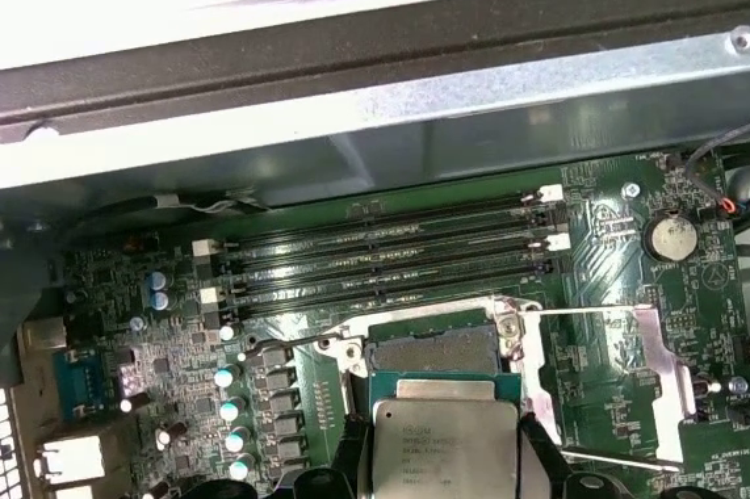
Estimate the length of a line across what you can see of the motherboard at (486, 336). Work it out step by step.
Actual size ≈ 29.5 cm
Opposite edges: (67, 340), (746, 335)
Size in pixels = √((746 - 67)² + (340 - 335)²) = 679 px
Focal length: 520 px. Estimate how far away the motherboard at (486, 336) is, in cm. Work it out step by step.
Depth = focal length × actual size / size in pixels = 520 × 29.5 / 679 = 22.6 cm
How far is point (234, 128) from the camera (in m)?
0.085
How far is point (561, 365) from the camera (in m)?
0.236
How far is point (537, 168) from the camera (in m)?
0.233
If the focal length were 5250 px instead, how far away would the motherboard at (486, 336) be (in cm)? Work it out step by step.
Depth = focal length × actual size / size in pixels = 5250 × 29.5 / 679 = 228.1 cm
